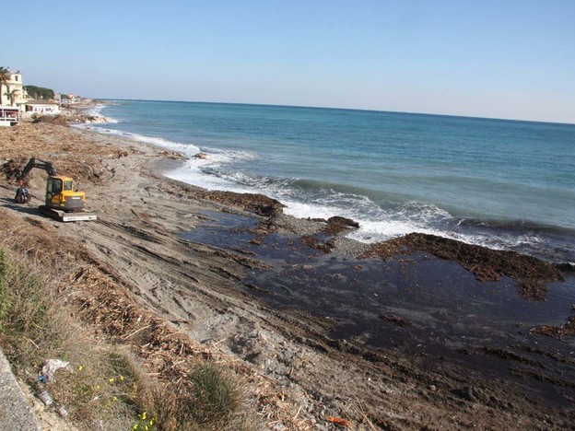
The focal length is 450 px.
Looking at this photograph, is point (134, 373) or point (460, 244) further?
point (460, 244)

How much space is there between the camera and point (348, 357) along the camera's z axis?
36.4 ft

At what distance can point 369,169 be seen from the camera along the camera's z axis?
3991 cm

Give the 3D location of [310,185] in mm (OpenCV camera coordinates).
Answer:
(1665, -2132, 31932)

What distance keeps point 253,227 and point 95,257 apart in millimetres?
8201

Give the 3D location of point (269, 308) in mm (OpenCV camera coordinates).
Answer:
(-541, 2774, 13421)

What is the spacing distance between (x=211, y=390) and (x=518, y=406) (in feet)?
23.7

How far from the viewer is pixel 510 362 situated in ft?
38.3

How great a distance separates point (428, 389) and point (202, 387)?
586cm

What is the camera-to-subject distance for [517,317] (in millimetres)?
14199

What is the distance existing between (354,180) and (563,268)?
1758 cm

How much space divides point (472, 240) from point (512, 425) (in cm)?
1333

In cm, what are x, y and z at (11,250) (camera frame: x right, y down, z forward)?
(-671, 84, 1077)

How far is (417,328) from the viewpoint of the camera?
13.0m

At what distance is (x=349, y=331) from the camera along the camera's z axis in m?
12.6

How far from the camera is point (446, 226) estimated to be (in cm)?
2385

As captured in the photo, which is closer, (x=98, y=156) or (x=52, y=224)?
(x=52, y=224)

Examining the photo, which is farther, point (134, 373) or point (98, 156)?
point (98, 156)

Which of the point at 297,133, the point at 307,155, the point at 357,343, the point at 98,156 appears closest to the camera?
the point at 357,343

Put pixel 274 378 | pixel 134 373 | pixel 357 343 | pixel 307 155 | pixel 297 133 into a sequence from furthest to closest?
pixel 297 133 → pixel 307 155 → pixel 357 343 → pixel 274 378 → pixel 134 373

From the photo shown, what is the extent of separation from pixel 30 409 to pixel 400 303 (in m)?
11.6

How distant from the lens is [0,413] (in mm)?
4684

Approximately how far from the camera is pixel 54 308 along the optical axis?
703cm
